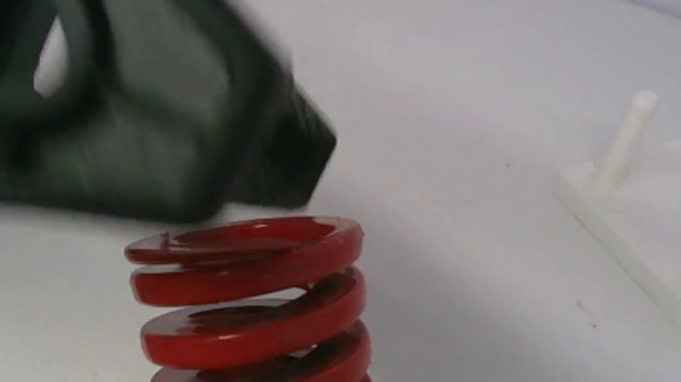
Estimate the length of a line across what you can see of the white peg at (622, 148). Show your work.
Physical size ≈ 6.1 cm
Endpoints: (602, 191), (651, 91)
Size in pixels = √((651 − 602)² + (191 − 91)²) = 111 px
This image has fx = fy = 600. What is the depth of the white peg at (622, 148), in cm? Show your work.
Depth = focal length × physical size / size in pixels = 600 × 6.1 / 111 = 33.0 cm
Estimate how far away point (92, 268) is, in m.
0.353
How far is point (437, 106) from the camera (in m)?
0.446
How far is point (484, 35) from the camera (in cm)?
51.2
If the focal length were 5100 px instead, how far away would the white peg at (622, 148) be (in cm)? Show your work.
Depth = focal length × physical size / size in pixels = 5100 × 6.1 / 111 = 280.3 cm
